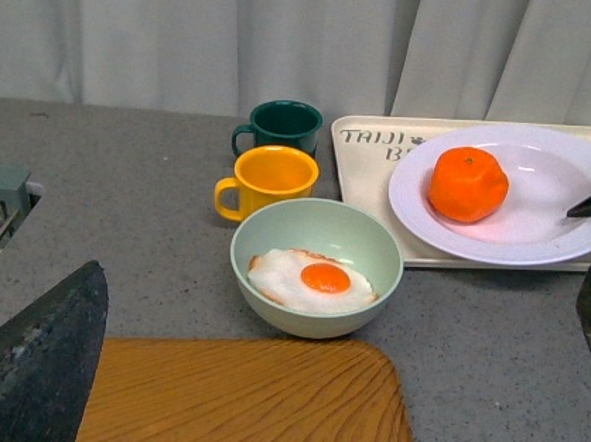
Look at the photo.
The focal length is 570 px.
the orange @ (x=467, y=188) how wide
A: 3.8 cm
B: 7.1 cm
B

